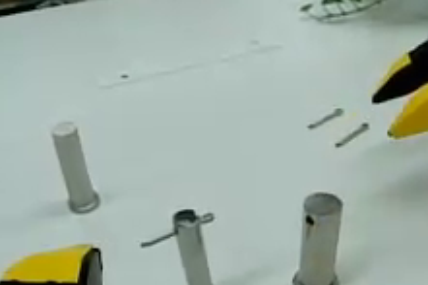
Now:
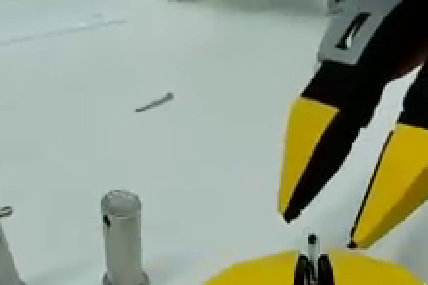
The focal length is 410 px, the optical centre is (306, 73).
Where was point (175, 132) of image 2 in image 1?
[349, 144]
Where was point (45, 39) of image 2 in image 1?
[206, 67]
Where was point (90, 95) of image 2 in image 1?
[261, 115]
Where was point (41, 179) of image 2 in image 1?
[223, 192]
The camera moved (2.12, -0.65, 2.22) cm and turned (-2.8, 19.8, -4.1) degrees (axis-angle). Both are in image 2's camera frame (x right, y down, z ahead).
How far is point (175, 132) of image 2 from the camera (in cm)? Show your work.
In image 1: (349, 144)
Lens distortion: too large to triangulate
Depth ≈ 34.1 cm
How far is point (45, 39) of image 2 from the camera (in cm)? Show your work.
In image 1: (206, 67)
Lens distortion: too large to triangulate
Depth ≈ 43.7 cm
